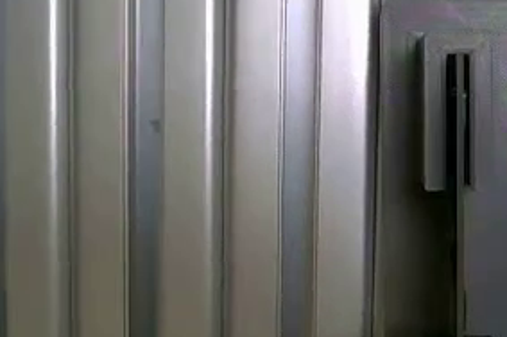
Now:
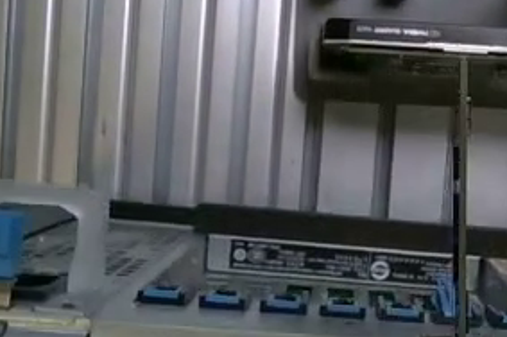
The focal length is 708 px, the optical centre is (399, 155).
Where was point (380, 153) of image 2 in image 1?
out of view
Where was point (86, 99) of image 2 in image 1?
out of view
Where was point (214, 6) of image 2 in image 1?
out of view
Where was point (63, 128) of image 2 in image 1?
out of view
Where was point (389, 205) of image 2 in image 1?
out of view
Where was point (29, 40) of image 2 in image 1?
out of view
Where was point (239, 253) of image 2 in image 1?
out of view
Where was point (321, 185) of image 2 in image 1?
out of view
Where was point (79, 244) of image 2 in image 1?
out of view
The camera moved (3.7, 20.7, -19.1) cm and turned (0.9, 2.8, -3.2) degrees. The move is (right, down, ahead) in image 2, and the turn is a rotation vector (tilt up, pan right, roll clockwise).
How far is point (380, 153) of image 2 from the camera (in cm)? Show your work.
In image 1: out of view, so can't triangulate
Depth by eye: about 38.9 cm
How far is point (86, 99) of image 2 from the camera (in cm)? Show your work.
In image 1: out of view, so can't triangulate
Depth by eye: about 37.2 cm
